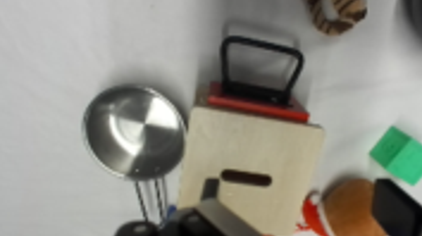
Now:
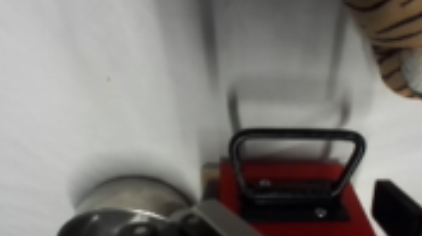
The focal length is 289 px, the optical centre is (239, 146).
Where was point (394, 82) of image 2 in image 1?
[319, 19]
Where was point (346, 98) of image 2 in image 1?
[296, 45]
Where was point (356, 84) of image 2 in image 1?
[302, 35]
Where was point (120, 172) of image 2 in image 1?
[138, 81]
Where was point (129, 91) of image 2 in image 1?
[162, 16]
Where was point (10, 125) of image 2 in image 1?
[77, 28]
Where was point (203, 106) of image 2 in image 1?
[206, 35]
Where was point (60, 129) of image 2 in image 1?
[109, 37]
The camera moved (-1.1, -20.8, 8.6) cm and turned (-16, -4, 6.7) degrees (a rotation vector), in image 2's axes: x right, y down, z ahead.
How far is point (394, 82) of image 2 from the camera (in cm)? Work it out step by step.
Same point in image 1: (319, 19)
Lens distortion: small
Corrected for the turn = (319, 19) rotated by (16, 4, -6.7) degrees = (335, -112)
Disparity in y = -112 − 82 = -194 px
Pixels from centre = -112 − 146 = -258 px
Depth = (focal length × move down − pixels from centre × move ahead) / disparity = (289 × (-20.8) − (-258) × 8.6) / (-194) = (-6011.2 − (-2218.8)) / (-194) = -3792.4 / (-194) = 19.5 cm
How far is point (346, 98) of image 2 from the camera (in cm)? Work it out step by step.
Same point in image 1: (296, 45)
Lens distortion: small
Corrected for the turn = (296, 45) rotated by (16, 4, -6.7) degrees = (309, -70)
Disparity in y = -70 − 98 = -168 px
Pixels from centre = -70 − 146 = -216 px
Depth = (focal length × move down − pixels from centre × move ahead) / disparity = (289 × (-20.8) − (-216) × 8.6) / (-168) = (-6011.2 − (-1857.6)) / (-168) = -4153.6 / (-168) = 24.7 cm
